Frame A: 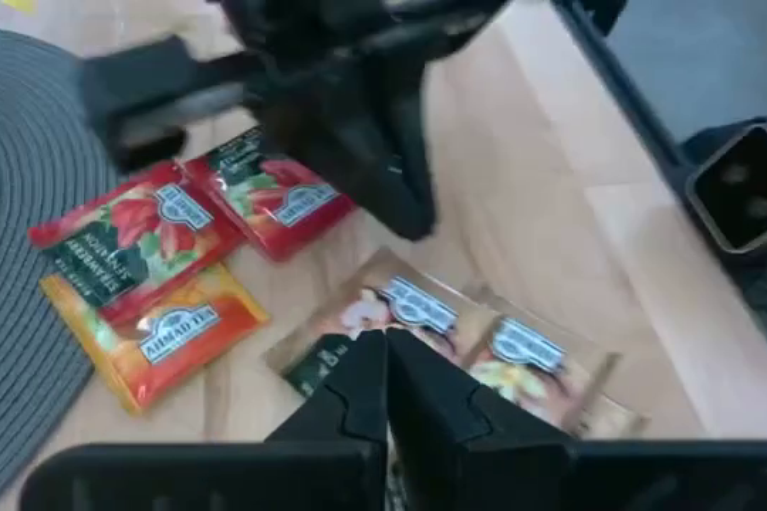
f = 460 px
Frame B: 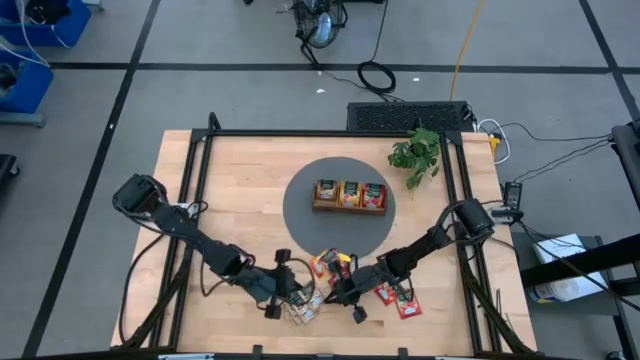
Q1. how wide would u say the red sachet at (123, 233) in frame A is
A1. 70mm

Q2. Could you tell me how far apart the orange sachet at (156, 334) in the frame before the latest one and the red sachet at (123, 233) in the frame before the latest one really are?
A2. 53mm

